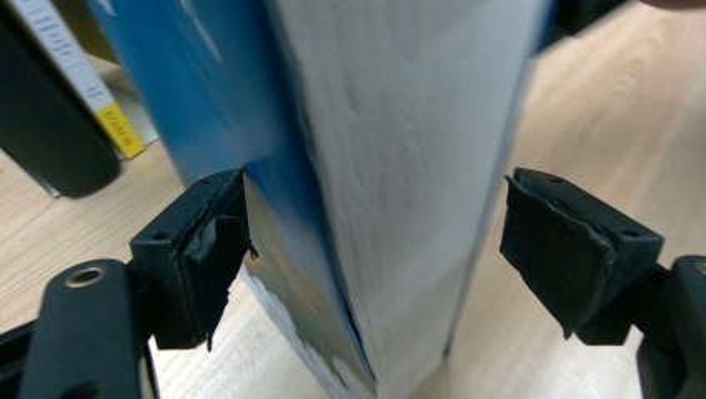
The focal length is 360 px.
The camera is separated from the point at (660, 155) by 20.6cm.
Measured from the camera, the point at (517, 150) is 21.8cm away.
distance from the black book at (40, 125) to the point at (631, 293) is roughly 25.5cm
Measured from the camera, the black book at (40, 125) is 18.9cm away.
